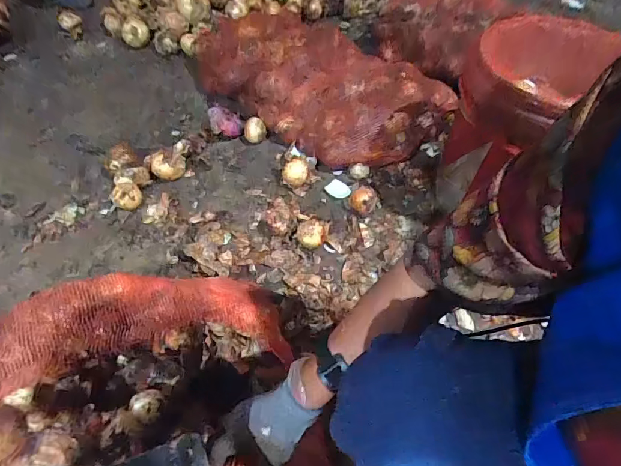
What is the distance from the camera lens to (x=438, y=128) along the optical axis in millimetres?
1000

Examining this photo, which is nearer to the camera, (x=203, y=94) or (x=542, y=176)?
(x=542, y=176)

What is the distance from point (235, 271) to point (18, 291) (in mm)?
446

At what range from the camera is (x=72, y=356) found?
57.2 cm

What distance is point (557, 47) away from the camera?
776 millimetres

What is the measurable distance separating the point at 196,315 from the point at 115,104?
862 mm

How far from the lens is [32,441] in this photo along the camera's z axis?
18.51 inches

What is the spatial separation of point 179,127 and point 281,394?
87.3cm

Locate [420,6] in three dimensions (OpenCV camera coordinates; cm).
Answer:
(32.5, -66.8, 113.6)

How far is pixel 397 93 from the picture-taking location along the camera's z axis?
0.956m

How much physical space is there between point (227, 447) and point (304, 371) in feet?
0.472

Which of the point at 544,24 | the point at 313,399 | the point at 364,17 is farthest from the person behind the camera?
the point at 364,17

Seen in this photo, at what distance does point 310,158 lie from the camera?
0.983 m

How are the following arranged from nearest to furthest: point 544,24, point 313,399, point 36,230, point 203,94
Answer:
point 313,399, point 544,24, point 36,230, point 203,94

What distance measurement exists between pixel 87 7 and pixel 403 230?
1.487 meters

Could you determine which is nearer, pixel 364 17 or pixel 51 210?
pixel 51 210

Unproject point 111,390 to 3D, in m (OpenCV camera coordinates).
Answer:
(-0.303, 0.239, 0.586)

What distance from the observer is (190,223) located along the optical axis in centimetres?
87.6

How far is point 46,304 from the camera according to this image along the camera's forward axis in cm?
58.3

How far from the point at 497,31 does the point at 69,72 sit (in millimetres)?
1269

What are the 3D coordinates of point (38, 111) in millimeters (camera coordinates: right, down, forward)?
(-814, -364, 1153)

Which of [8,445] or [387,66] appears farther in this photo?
[387,66]

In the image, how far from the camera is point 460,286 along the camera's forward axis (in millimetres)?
347
